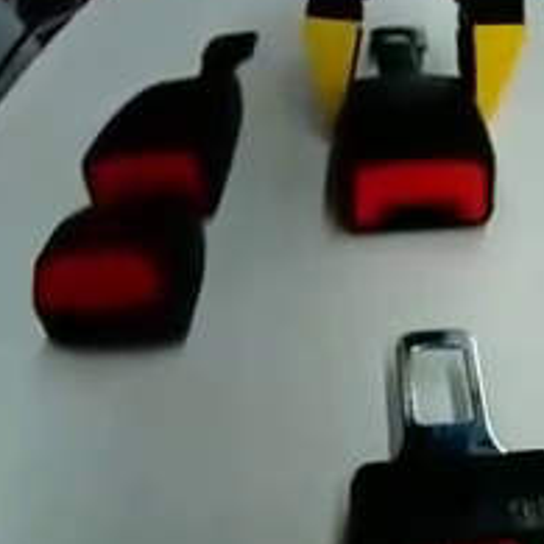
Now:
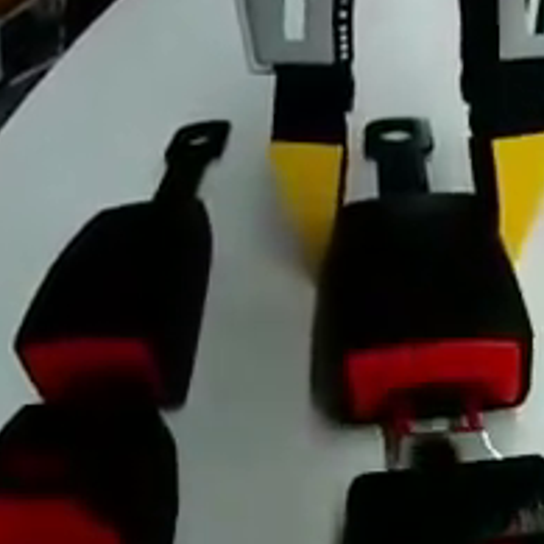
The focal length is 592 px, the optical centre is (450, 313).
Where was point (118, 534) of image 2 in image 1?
[163, 270]
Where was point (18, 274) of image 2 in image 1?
[71, 141]
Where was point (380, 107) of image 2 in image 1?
[386, 17]
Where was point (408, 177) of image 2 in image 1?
[405, 65]
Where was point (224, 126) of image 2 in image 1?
[253, 36]
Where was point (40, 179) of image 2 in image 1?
[89, 76]
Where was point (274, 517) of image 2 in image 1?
[283, 290]
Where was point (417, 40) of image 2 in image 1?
out of view
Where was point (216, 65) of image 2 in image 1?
out of view
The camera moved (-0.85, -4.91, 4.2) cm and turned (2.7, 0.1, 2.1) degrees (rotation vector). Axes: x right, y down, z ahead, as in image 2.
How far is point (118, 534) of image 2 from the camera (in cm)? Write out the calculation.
In image 1: (163, 270)
Lens distortion: too large to triangulate
Estimated depth ≈ 11.1 cm
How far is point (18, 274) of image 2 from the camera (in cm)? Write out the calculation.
In image 1: (71, 141)
Lens distortion: too large to triangulate
Estimated depth ≈ 19.7 cm
